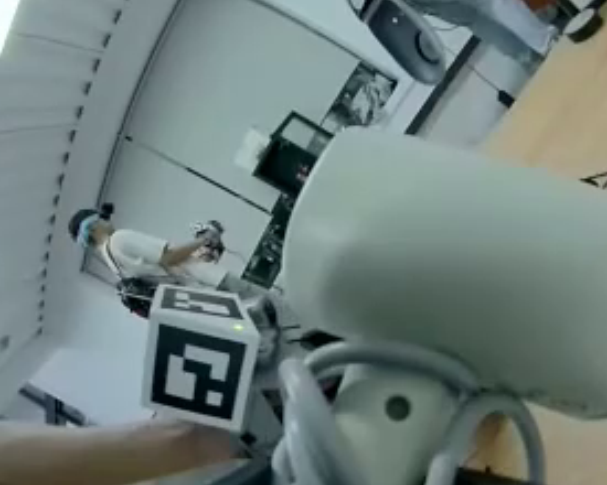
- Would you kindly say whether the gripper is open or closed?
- It can't be clearly seen.
- The point at (601, 477) and the point at (263, 142): how much farther off is the second one in feet? Say it as you would aloud.
- Nine feet
- What's the z-distance of the point at (177, 170) from the camera in feet? Say it as you would aloud.
- Eleven feet
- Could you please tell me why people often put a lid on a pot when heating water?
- A lid keeps heat and steam in, so the water boils sooner.
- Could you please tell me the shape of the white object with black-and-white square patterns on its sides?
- It is shaped like a cube.
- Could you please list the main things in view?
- A person, a patterned marker cube, a large pale rounded robot part, grey cables, a wooden surface and a curtain.
- Next: the point at (135, 166) or the spot at (482, 274), which is closer to the camera?
- The spot at (482, 274)
